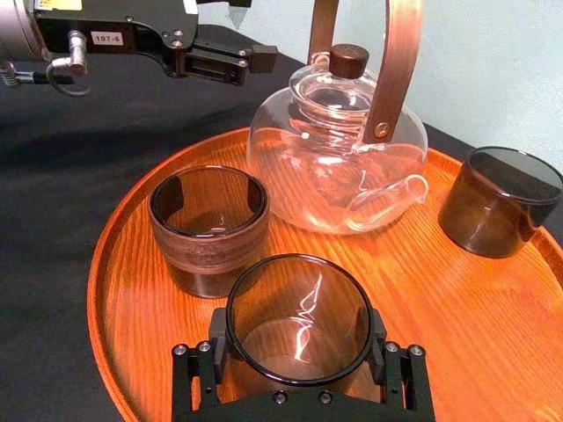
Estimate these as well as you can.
Which is nearest the camera out of point <107, 356> and point <394, 287>? -> point <107, 356>
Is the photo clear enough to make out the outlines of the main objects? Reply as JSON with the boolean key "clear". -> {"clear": true}
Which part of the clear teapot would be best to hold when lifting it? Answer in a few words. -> The arched handle on top
Estimate the distance that separates point <530, 395> and the tray floor @ <492, 316>. Give it in millimeters. Digits only. -> 48
Please estimate how far point <242, 369> lies from point <266, 285>. Give it in millimeters. Digits only. -> 44
Could you estimate how far the tray floor @ <492, 316> is from the camera (millimeters)? Digits only. -> 222
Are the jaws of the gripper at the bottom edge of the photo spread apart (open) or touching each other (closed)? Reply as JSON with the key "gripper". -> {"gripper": "open"}
